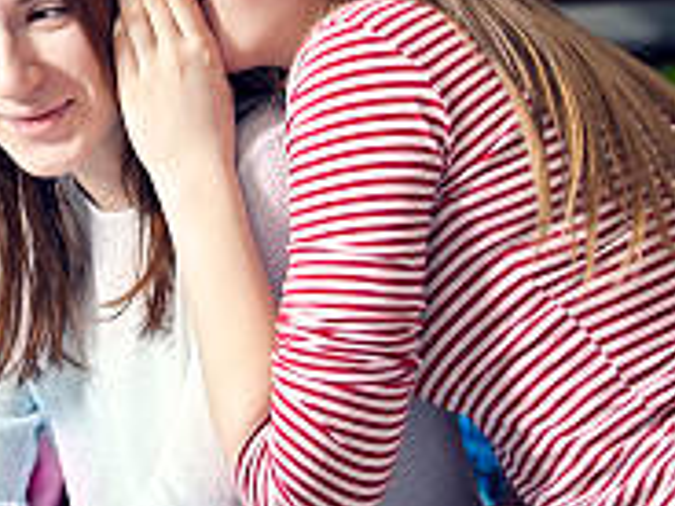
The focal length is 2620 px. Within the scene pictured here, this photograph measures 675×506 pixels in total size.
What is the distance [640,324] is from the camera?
4.63ft

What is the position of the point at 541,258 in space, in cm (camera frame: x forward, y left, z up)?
(143, -11, 0)

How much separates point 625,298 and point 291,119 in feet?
0.68

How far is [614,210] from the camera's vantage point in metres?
1.44

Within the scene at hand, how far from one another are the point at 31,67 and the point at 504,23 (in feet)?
1.06

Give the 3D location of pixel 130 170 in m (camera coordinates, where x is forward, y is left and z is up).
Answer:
(1.68, 0.13, 0.05)

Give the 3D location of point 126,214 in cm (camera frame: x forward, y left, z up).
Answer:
(168, 14, 2)

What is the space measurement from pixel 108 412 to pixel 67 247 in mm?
118

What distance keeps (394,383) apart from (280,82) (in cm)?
32

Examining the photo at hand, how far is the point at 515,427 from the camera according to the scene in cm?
145

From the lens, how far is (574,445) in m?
1.42

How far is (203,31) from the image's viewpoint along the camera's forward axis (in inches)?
61.3

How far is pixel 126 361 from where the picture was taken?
1659 millimetres

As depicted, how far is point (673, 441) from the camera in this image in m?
1.39

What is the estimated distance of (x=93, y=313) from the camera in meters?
1.69

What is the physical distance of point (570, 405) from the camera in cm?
142

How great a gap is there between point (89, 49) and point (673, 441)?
0.47 meters
